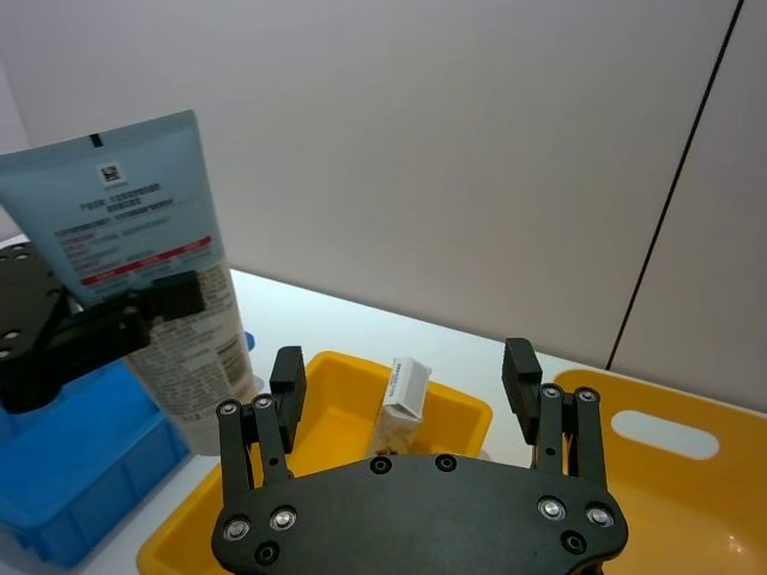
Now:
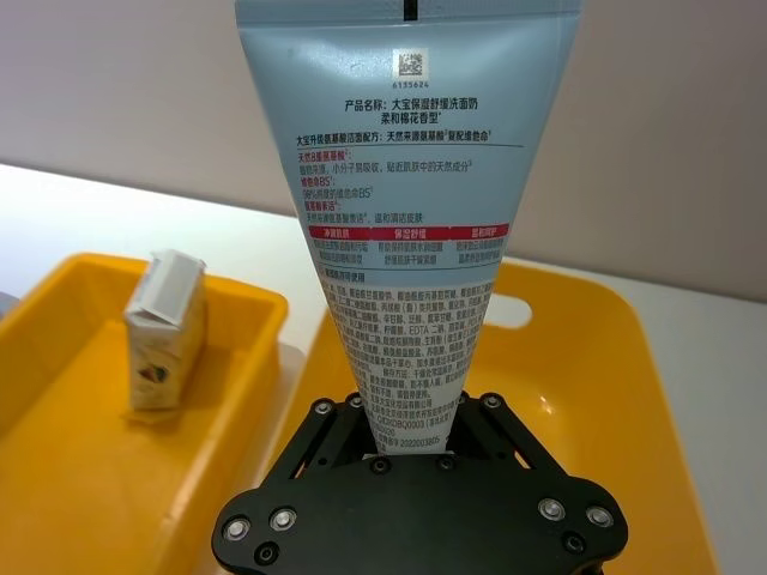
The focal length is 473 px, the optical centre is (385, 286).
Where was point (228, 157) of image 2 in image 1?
[421, 280]
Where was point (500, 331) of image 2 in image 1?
[682, 459]
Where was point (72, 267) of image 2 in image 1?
[321, 362]
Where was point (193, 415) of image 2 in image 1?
hidden
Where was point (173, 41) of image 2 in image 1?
[399, 193]
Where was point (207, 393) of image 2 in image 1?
hidden
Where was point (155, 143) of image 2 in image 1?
[364, 264]
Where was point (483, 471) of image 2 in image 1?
on the gripper
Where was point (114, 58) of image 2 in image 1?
[350, 203]
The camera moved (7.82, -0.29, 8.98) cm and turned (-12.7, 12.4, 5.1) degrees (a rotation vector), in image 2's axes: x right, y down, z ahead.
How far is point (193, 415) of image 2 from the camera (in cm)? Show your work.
In image 1: hidden, so can't triangulate
Depth by eye ≈ 34.9 cm
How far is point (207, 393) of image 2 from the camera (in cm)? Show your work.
In image 1: hidden, so can't triangulate
Depth by eye ≈ 36.2 cm
